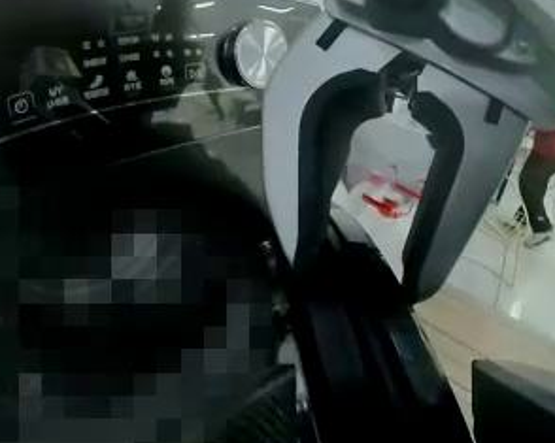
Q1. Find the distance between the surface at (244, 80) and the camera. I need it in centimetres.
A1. About 26.2 cm from the camera.

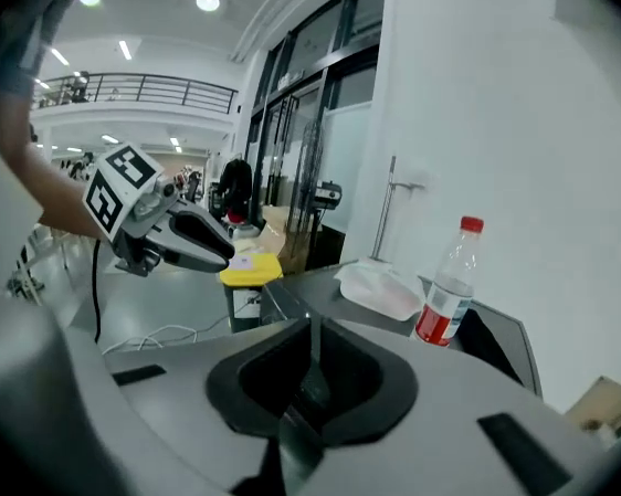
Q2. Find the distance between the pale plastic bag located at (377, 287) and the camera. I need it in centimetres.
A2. About 33.1 cm from the camera.

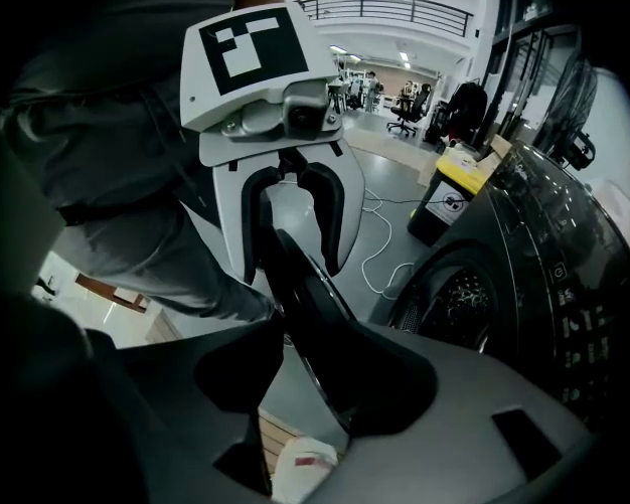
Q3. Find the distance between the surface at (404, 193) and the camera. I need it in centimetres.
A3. About 132.1 cm from the camera.

